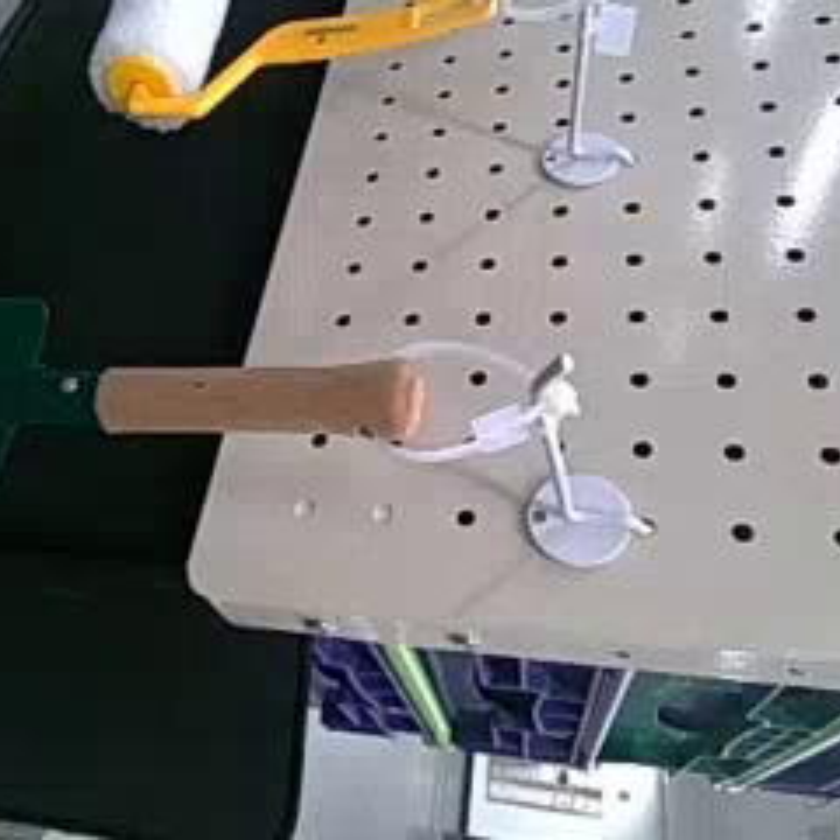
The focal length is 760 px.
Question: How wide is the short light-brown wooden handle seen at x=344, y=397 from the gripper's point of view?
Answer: 1.6 cm

